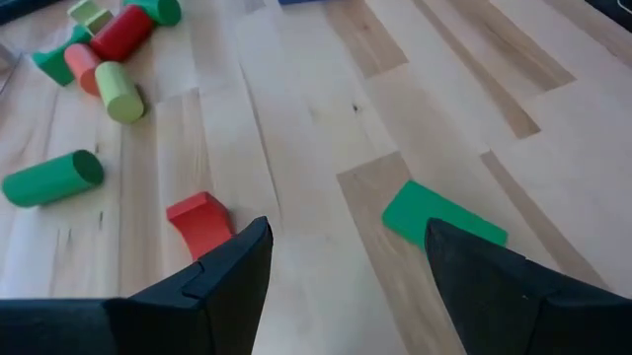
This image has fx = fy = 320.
How far across, left or right, is the green block at <418, 205> from the jaws? Roughly is fine. Answer in a sentence. Answer: It's 46 mm to the right.
To center the gripper on the green cylinder at <66, 176>, go left or right? Tell me briefly. Answer: Left!
What is the projected distance from the fingertips to the green block at <418, 205> along the approach direction? Roughly is fine. Tell me briefly. Answer: About 70 mm along the axis.
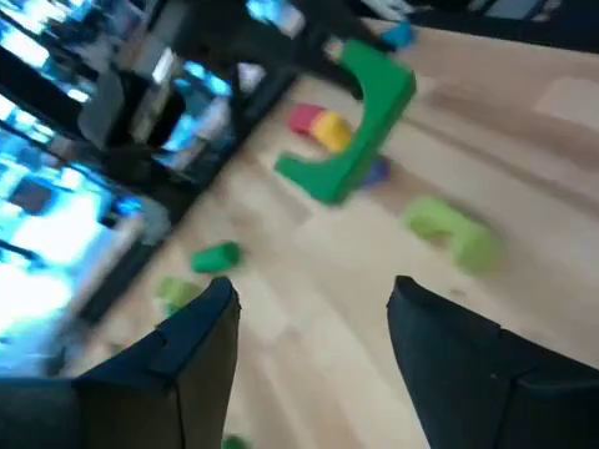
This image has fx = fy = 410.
How far across, left or right, is the green block at <433, 218> from the jaws? Roughly is fine. Answer in a sentence. Answer: It's 104 mm to the right.
What is the projected distance from the fingertips to the green block at <433, 218> along the approach direction? Roughly is fine. Tell me briefly. Answer: About 179 mm along the axis.
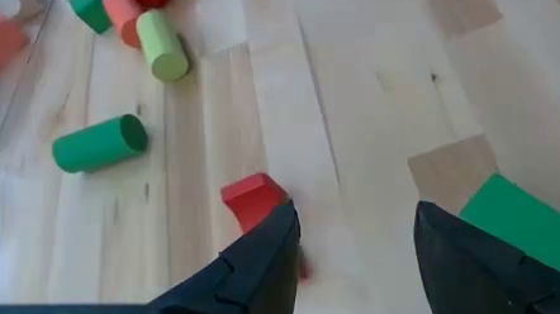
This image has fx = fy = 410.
How far across, left or right, is the green rectangular block at <504, 210> from the jaws? Roughly is fine. Answer in a sentence. Answer: It's 82 mm to the right.
What is the projected distance from the fingertips to the green cylinder at <113, 141> along the approach direction? Roughly is fine. Tell me briefly. Answer: About 181 mm along the axis.
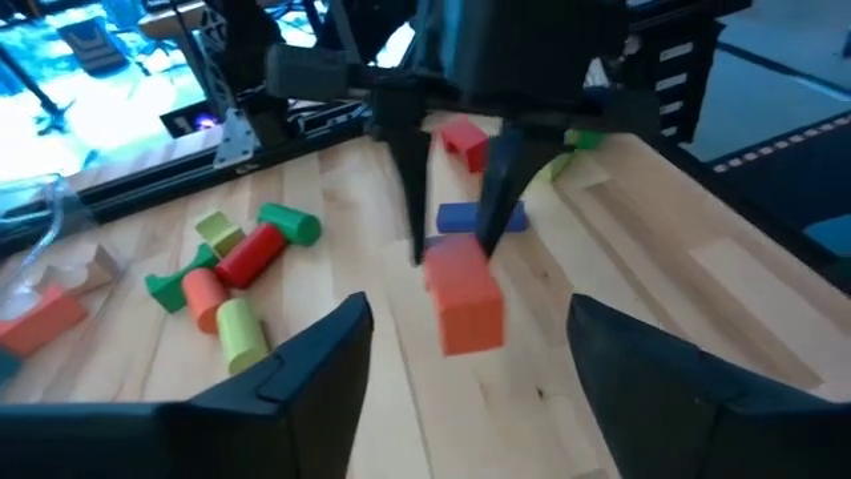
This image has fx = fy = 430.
How far across, left or right, is the green cylinder at <299, 225> from the jaws? Roughly is fine. Answer in a sentence. Answer: It's 130 mm to the left.
What is the projected distance from the fingertips to the green block at <164, 285> along the approach direction? Roughly is fine. Tell me briefly. Answer: About 239 mm along the axis.
